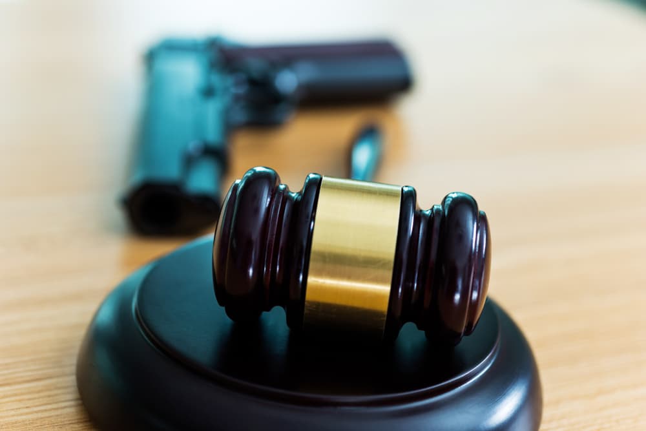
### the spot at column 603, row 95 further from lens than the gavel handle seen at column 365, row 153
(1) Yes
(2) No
(1)

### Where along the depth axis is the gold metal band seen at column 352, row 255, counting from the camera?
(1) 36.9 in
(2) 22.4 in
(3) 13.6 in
(3)

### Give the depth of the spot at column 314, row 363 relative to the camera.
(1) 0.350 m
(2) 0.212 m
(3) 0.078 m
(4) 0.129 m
(1)

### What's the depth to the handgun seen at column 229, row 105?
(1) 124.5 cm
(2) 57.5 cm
(2)

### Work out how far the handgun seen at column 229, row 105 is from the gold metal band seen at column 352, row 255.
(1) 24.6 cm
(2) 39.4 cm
(1)

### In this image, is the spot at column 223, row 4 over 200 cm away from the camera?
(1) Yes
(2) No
(2)

